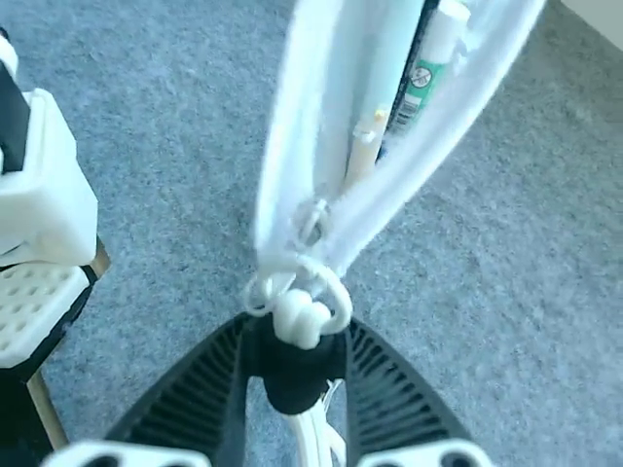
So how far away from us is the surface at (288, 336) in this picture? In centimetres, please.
Approx. 10.8 cm.
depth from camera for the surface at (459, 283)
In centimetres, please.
Approx. 27.8 cm.
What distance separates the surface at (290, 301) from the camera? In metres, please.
Approx. 0.110 m.
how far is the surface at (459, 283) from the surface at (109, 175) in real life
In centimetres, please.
Approx. 23.0 cm.
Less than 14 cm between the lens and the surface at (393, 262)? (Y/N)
N.
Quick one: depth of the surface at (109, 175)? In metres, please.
Approx. 0.275 m.
